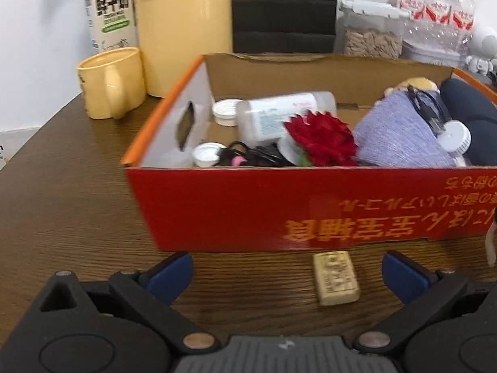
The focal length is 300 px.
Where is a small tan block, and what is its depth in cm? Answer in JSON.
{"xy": [336, 277], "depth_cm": 16.4}
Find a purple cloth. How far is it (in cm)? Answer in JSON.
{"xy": [394, 140], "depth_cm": 19.4}
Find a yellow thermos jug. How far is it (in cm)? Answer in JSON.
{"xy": [185, 3], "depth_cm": 31.5}
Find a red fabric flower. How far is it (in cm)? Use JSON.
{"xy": [322, 140], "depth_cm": 20.4}
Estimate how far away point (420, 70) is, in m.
0.339
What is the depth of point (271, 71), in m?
0.336
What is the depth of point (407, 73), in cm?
34.2
